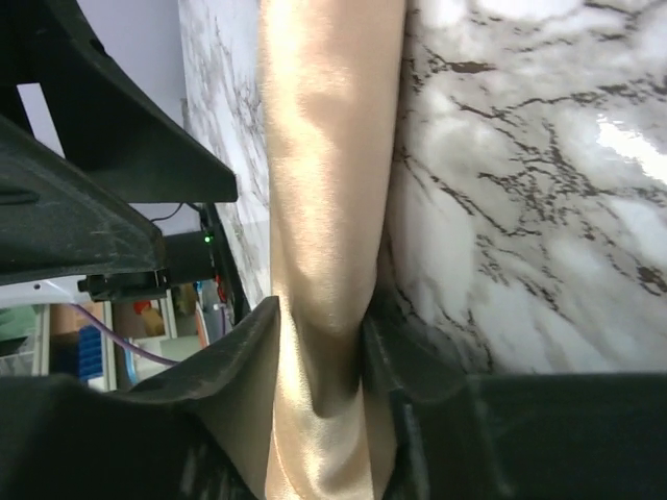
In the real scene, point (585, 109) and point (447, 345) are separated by 7 cm, point to point.
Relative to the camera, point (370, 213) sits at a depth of 11 cm.
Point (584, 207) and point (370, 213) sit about 5 cm from each other.
